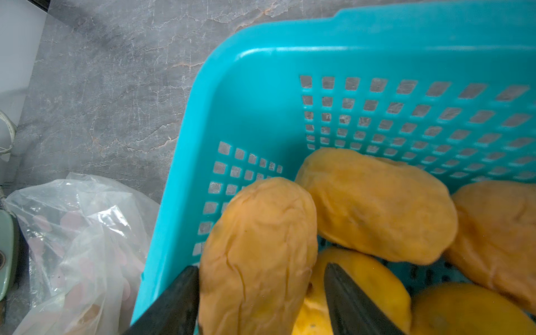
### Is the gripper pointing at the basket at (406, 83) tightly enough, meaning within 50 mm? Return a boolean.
False

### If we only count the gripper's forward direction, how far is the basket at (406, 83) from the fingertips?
0.9 in.

